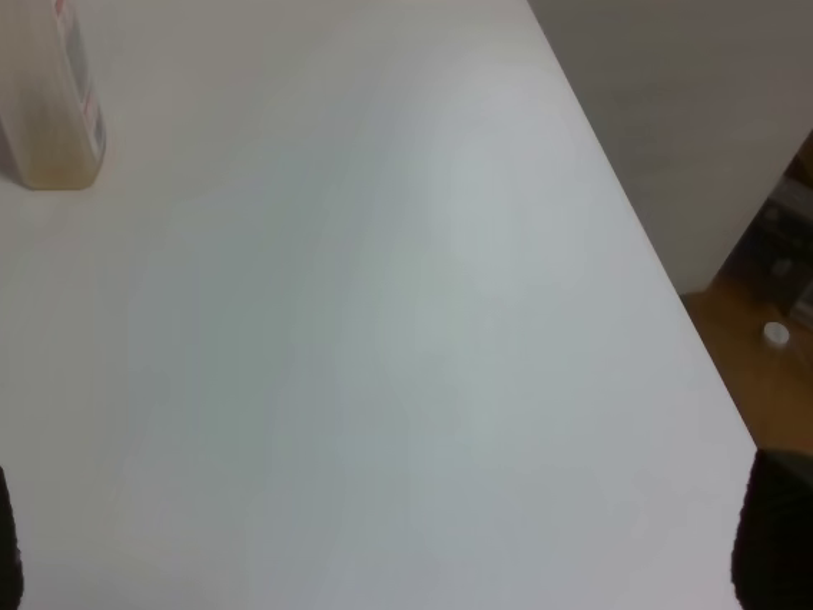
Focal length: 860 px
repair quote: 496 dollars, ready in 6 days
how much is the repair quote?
the repair quote is 496 dollars.
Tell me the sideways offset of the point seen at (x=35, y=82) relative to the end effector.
Approximately 158 mm left.
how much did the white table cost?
i can't tell what the table cost from a photo.
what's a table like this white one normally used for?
working at or putting things on
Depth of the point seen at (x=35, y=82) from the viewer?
Depth: 426 mm.
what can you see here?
a white tabletop, part of a pale container, a brown floor, a small white round thing, dark gripper tips
